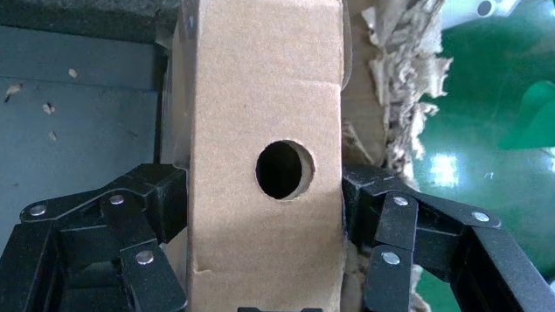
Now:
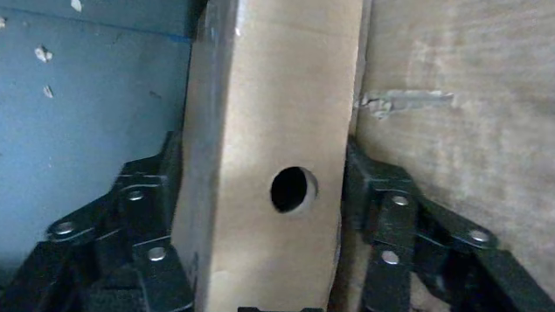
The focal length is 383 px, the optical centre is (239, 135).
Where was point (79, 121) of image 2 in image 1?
[75, 156]
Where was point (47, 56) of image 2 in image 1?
[51, 110]
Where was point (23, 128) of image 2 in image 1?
[34, 163]
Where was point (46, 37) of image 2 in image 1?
[50, 96]
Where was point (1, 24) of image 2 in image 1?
[18, 89]
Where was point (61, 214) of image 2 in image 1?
hidden
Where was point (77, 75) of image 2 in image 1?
[73, 122]
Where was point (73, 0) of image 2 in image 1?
[70, 70]
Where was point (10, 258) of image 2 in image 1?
hidden
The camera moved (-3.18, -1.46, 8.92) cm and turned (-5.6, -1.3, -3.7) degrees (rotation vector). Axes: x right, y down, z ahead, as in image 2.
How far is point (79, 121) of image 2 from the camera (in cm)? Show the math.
Match in image 1: (75, 156)
Lens distortion: small
Corrected for the turn = (75, 156) rotated by (5.6, 1.3, 3.7) degrees = (85, 108)
Parallax in y = 108 - 121 = -13 px
Pixels from centre = 108 - 135 = -27 px
Depth = (focal length * move down - pixels from centre * move ahead) / parallax = (383 * (-1.46) - (-27) * 8.92) / (-13) = (-559.18 - (-240.84)) / (-13) = -318.34 / (-13) = 24.5 cm
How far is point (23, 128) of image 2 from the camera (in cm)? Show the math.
Match in image 1: (34, 163)
Lens distortion: small
Corrected for the turn = (34, 163) rotated by (5.6, 1.3, 3.7) degrees = (45, 113)
Parallax in x = 45 - 23 = 22 px
Pixels from centre = 45 - 239 = -194 px
Depth = (focal length * move right - pixels from centre * move ahead) / parallax = (383 * (-3.18) - (-194) * 8.92) / 22 = (-1217.94 - (-1730.48)) / 22 = 512.54 / 22 = 23.3 cm
